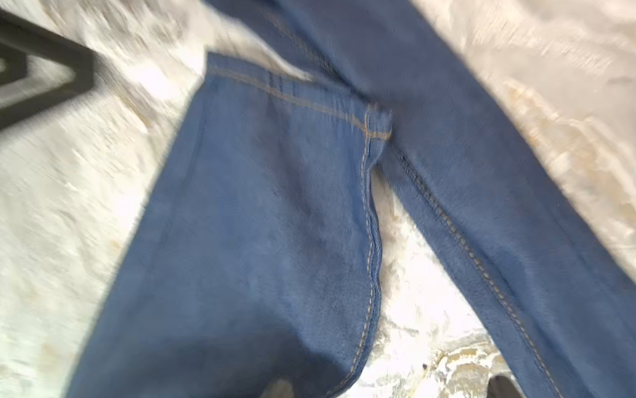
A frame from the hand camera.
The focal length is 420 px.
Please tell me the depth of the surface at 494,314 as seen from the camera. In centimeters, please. roughly 23.0 centimeters
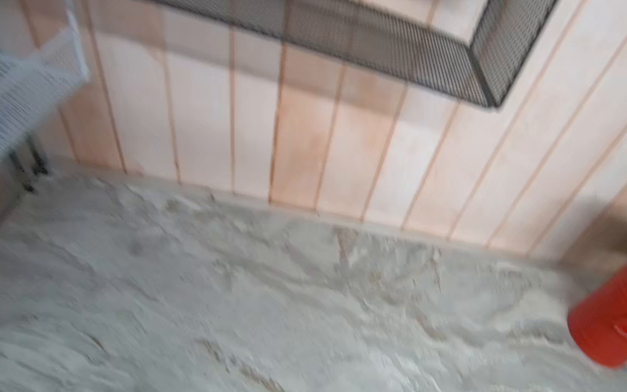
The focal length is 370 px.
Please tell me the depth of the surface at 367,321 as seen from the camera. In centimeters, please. roughly 40.3 centimeters
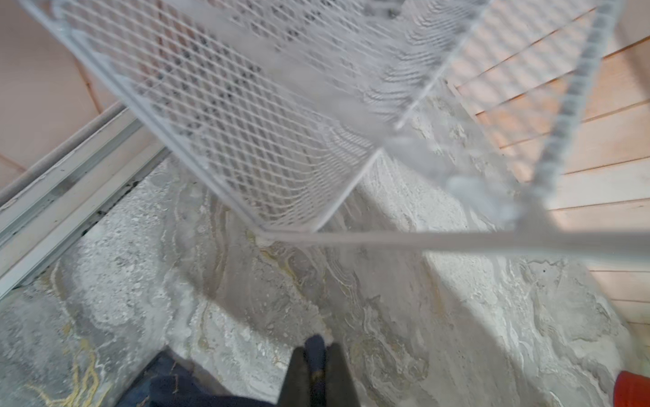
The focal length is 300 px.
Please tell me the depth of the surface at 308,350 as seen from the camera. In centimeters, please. roughly 9.2 centimeters
